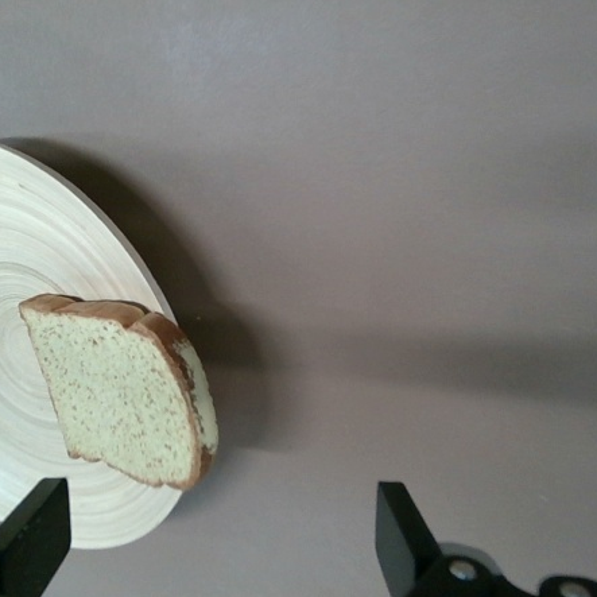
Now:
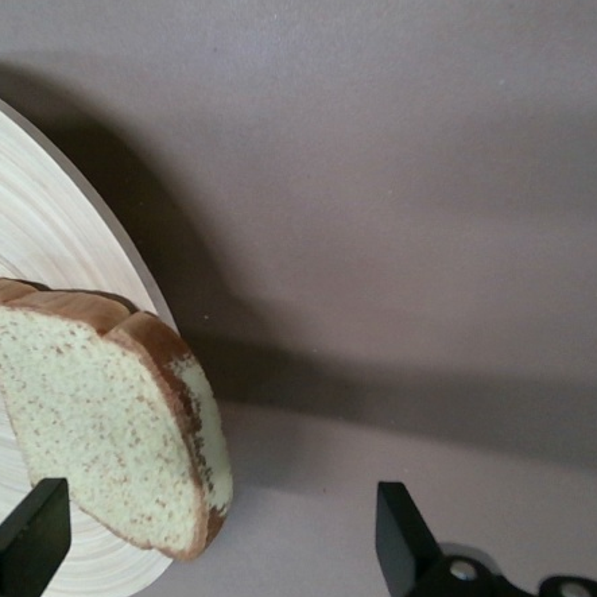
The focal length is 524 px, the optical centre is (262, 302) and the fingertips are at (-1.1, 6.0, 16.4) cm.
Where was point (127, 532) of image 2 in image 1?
[143, 476]
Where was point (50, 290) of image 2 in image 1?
[84, 301]
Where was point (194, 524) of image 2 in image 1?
[191, 458]
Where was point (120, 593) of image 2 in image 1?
[139, 533]
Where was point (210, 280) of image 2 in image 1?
[199, 290]
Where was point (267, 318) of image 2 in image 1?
[244, 317]
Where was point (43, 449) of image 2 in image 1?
[79, 420]
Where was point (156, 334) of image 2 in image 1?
[163, 326]
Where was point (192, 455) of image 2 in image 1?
[189, 406]
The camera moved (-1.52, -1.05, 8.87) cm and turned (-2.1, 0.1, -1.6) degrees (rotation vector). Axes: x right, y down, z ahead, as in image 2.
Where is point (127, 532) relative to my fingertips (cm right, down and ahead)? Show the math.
In image 1: (143, 476)
Lens distortion: small
Without the rotation = (143, 476) rotated by (2.1, -0.1, 1.6) degrees = (139, 452)
Parallax in y = 452 − 532 = -80 px
Pixels from centre = 452 − 302 = 150 px
Depth = (focal length × move down − pixels from centre × move ahead) ÷ parallax = (524 × (-1.05) − 150 × 8.87) ÷ (-80) = (-550.2 − 1330.5) ÷ (-80) = -1880.7 ÷ (-80) = 23.5 cm
Right of the camera = (x − centre x) × depth ÷ focal length = (127 − 262) × 23.5 ÷ 524 = -6.1 cm
Down from the camera = (y − centre y) × depth ÷ focal length = (532 − 302) × 23.5 ÷ 524 = 10.3 cm
From the fingertips = (right, down, depth) − fingertips = (-6.1, 10.3, 23.5) − (-1.1, 6.0, 16.4) = (-5.0, 4.3, 7.1) cm
Would closing now pinch that exact spot? no
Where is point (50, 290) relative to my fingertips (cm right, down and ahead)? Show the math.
In image 1: (84, 301)
Lens distortion: small
Without the rotation = (84, 301) rotated by (2.1, -0.1, 1.6) degrees = (83, 277)
Parallax in x = 83 − 50 = 33 px
Pixels from centre = 83 − 262 = -179 px
Depth = (focal length × move right − pixels from centre × move ahead) ÷ parallax = (524 × (-1.52) − (-179) × 8.87) ÷ 33 = (-796.48 − (-1587.73)) ÷ 33 = 791.25 ÷ 33 = 24.0 cm
Right of the camera = (x − centre x) × depth ÷ focal length = (50 − 262) × 24.0 ÷ 524 = -9.7 cm
Down from the camera = (y − centre y) × depth ÷ focal length = (290 − 302) × 24.0 ÷ 524 = -0.5 cm
From the fingertips = (right, down, depth) − fingertips = (-9.7, -0.5, 24.0) − (-1.1, 6.0, 16.4) = (-8.6, -6.5, 7.6) cm
Would closing now pinch that exact spot? no
